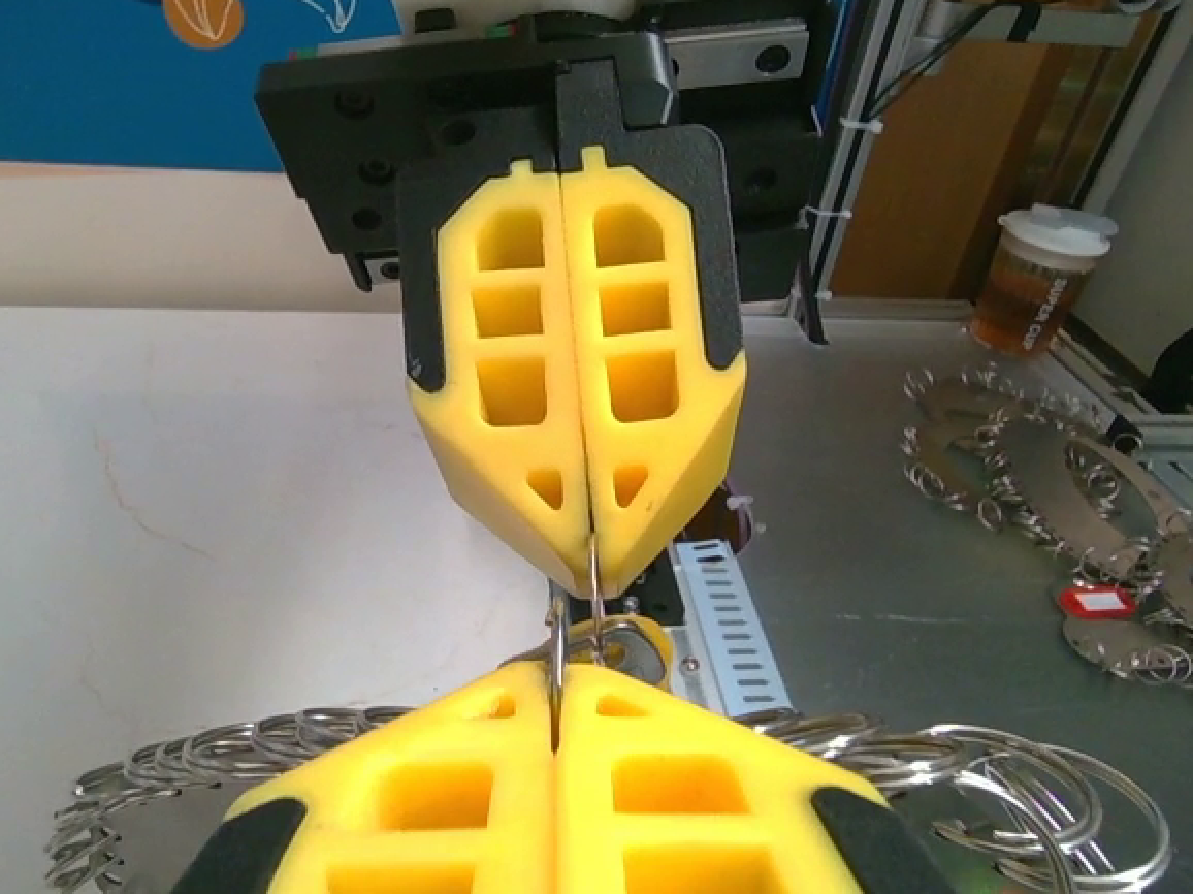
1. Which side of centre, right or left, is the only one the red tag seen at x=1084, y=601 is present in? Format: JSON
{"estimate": "right"}
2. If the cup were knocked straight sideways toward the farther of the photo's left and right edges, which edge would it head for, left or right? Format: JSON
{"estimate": "left"}
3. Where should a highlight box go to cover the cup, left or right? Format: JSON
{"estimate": "right"}
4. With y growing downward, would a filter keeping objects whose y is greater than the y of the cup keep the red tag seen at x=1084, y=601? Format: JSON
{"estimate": "yes"}
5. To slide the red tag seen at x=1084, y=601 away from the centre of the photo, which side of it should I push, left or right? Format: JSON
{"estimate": "left"}
